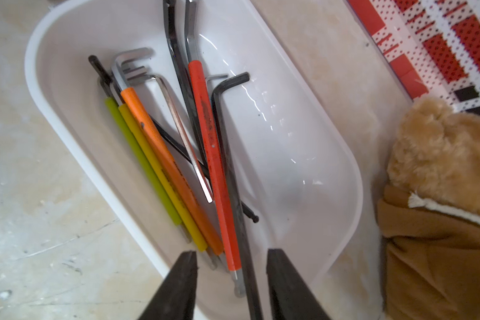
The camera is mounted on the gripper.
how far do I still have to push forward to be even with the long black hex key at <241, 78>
It's 0.170 m.
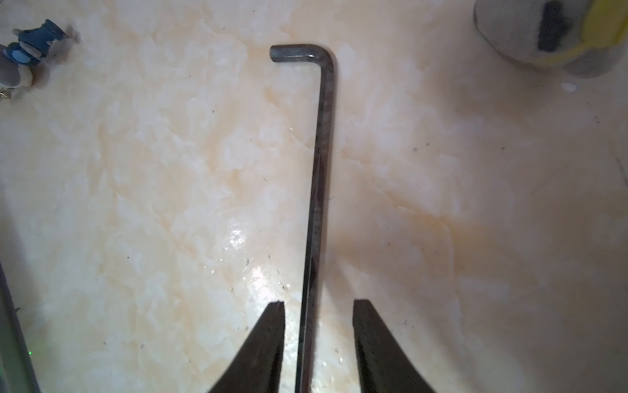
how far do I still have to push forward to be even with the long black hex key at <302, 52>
It's 0.100 m.
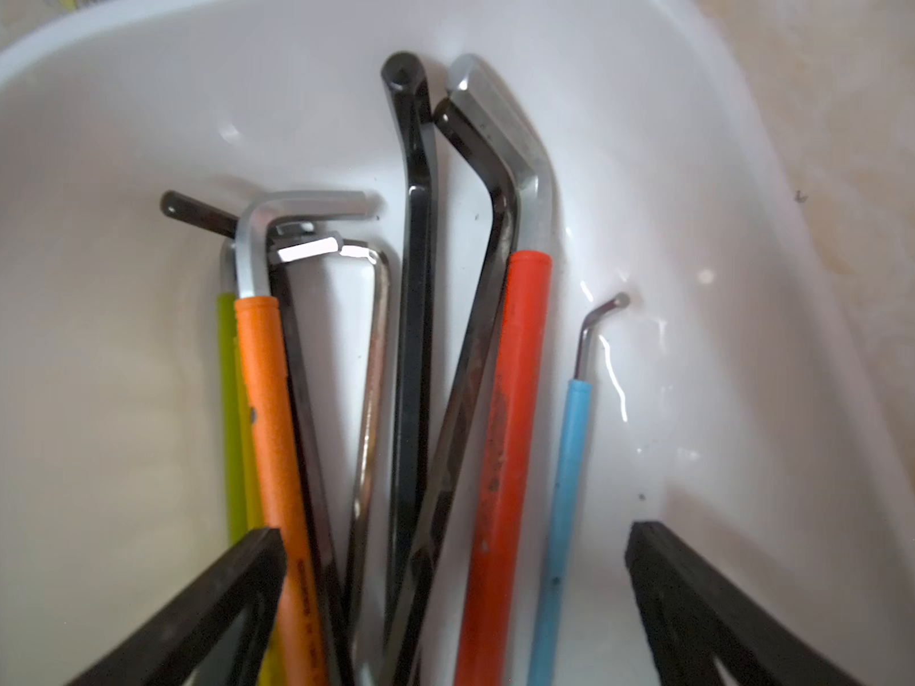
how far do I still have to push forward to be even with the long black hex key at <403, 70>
It's 0.067 m.
